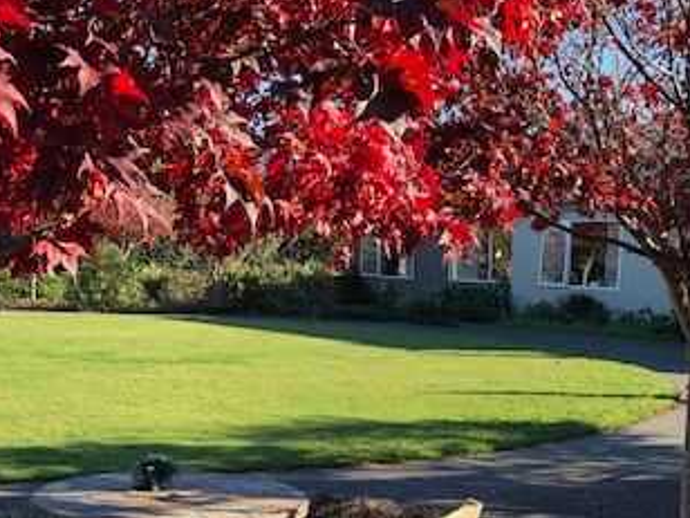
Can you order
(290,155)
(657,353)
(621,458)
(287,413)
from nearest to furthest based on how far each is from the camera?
(290,155)
(621,458)
(287,413)
(657,353)

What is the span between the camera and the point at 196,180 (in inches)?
124

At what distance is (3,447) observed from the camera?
36.1ft

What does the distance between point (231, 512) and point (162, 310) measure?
30.4m

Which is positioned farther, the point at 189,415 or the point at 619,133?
the point at 189,415

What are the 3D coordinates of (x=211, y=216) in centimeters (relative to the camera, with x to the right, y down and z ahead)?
(-36, -11, 345)

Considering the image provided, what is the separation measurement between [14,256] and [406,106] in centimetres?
114

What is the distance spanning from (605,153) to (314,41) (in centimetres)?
277

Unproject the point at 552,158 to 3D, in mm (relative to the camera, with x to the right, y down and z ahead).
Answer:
(884, -428, 5647)

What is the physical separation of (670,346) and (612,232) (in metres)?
19.2

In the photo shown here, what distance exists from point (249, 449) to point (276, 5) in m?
8.31

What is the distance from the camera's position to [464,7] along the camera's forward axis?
263 centimetres

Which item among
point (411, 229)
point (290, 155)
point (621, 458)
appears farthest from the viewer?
point (621, 458)

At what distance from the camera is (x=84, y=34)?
2.79 m

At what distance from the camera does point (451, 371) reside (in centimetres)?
1961

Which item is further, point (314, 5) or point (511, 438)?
point (511, 438)

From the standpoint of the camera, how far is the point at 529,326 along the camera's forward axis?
103 feet

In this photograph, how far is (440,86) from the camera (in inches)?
166

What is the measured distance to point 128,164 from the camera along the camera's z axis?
2.56m

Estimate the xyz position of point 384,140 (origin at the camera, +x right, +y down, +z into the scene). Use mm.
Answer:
(97, -298, 3295)

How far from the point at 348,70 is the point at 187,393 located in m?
12.7

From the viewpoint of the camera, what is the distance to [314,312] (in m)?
34.1

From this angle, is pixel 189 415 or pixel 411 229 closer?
pixel 411 229
